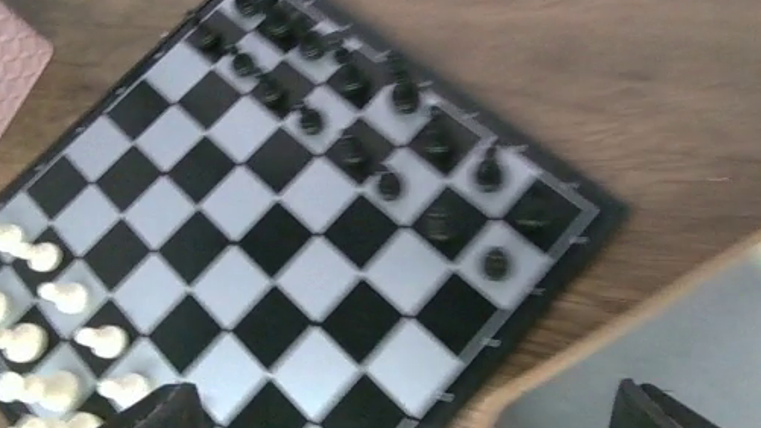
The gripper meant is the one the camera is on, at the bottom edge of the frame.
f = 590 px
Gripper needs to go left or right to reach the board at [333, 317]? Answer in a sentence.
Measured against the claw, the board at [333, 317] lies left.
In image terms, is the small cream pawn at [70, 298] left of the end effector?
yes
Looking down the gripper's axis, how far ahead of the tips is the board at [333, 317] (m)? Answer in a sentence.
Measured along the approach axis, the fingertips are short of the board at [333, 317] by 0.163 metres.
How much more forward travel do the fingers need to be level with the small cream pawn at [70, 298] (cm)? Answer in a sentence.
In the gripper's forward direction, the gap from the tips to the small cream pawn at [70, 298] measures 18.1 centimetres.
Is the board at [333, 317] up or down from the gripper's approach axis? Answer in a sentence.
In the tool frame, pointing straight at the board at [333, 317] requires the gripper to move down.
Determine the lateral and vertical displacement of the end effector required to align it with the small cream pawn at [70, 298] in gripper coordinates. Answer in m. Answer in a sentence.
Aligning the claw with the small cream pawn at [70, 298] in the gripper's own frame takes 0.172 metres left and 0.099 metres down.
